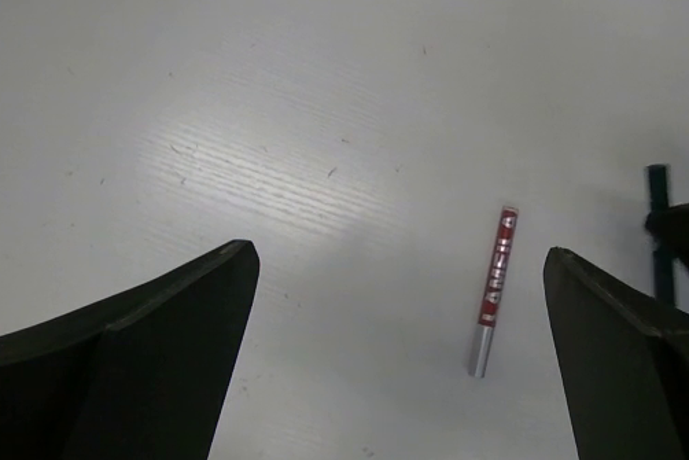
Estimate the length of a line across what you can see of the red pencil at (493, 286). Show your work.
Real size: about 13.2 cm
Edges: (475, 376), (510, 207)
Size in pixels = sqrt((510 - 475)^2 + (376 - 207)^2) = 173 px
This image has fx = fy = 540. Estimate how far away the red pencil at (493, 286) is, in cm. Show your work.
Depth = focal length * real size / size in pixels = 540 * 13.2 / 173 = 41.2 cm
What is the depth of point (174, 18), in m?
0.406
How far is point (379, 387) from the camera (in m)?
0.404
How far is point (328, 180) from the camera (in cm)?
41.1
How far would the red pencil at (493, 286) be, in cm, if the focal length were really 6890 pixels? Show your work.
Depth = focal length * real size / size in pixels = 6890 * 13.2 / 173 = 525.7 cm
